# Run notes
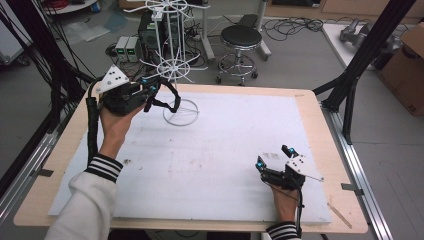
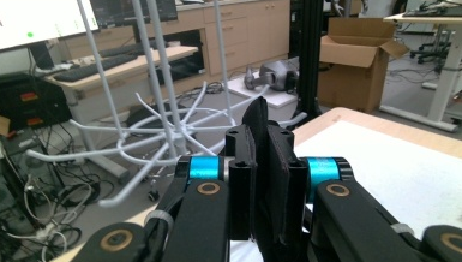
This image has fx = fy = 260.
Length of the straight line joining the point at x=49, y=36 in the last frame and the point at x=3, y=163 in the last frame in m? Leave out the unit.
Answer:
0.7
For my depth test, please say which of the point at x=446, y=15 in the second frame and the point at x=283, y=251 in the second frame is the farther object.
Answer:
point at x=446, y=15 in the second frame
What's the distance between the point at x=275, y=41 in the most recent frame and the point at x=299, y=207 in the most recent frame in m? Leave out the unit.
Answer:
3.6
